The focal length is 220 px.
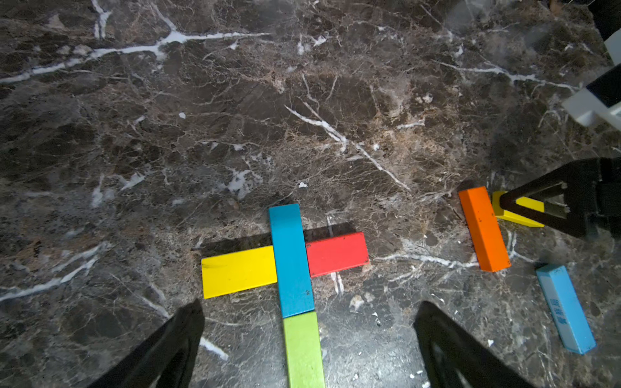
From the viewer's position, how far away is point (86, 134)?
0.194 m

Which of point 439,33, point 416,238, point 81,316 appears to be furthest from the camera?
point 439,33

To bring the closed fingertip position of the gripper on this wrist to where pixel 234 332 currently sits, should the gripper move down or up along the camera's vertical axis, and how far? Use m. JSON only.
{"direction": "down", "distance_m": 0.066}

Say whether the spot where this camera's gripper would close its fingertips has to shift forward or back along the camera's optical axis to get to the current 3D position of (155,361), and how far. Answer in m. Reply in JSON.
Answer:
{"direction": "back", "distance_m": 0.028}

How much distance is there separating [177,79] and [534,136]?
0.482 meters

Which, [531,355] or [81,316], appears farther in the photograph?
[531,355]

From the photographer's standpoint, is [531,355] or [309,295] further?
[531,355]

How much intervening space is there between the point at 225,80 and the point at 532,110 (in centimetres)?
44.4

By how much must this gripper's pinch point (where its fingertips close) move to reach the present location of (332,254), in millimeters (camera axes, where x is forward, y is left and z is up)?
(109, -25, -8)

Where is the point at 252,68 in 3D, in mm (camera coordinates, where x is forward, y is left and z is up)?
(243, 59, 125)

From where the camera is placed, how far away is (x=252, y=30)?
0.833 feet

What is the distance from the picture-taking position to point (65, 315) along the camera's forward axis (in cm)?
16.5

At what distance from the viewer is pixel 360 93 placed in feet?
0.881

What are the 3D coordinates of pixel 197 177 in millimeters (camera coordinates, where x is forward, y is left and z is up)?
(207, 102, 9)

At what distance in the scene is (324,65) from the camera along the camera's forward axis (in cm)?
26.6

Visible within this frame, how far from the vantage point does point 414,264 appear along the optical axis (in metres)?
0.237

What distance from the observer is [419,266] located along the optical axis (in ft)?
0.780

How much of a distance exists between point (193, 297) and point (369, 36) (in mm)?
348

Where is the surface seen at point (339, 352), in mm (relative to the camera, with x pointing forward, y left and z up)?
(202, -32, -144)

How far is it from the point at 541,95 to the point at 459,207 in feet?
0.847

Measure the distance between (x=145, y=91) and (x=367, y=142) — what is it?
0.775 ft

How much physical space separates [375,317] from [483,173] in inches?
8.94

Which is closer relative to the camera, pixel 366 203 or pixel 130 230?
pixel 130 230

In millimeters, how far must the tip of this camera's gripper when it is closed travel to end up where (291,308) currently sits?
104

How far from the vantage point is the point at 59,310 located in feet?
0.542

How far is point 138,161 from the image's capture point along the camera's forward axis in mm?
199

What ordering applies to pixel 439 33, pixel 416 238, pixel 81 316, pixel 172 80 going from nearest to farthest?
pixel 81 316 < pixel 172 80 < pixel 416 238 < pixel 439 33
